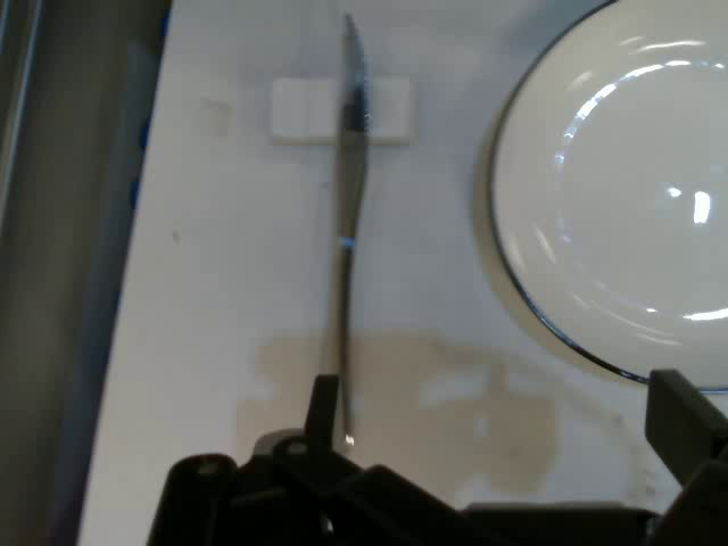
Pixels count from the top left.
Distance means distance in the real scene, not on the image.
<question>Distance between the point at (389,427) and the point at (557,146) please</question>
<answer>16.7 cm</answer>
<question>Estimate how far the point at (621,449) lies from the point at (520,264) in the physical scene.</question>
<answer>10.3 cm</answer>
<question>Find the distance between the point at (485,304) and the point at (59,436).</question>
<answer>47.5 cm</answer>
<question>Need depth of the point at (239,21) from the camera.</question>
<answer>38.1 cm</answer>
